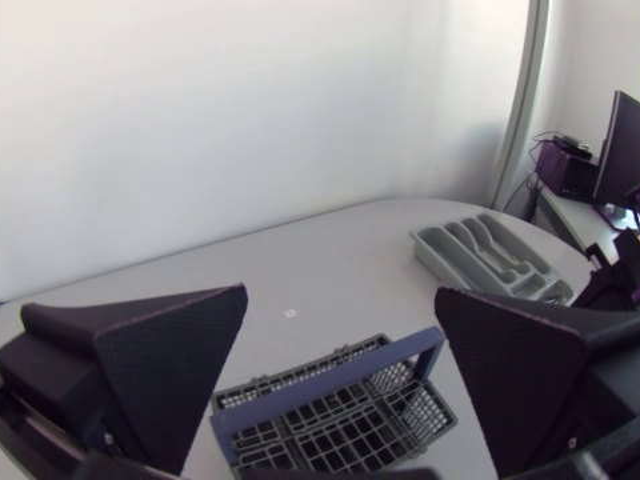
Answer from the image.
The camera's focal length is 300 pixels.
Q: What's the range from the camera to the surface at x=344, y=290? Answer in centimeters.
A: 58.4
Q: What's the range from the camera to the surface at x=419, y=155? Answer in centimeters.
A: 91.7
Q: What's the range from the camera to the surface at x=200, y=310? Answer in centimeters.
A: 7.7
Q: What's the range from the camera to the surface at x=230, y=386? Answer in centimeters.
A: 40.2
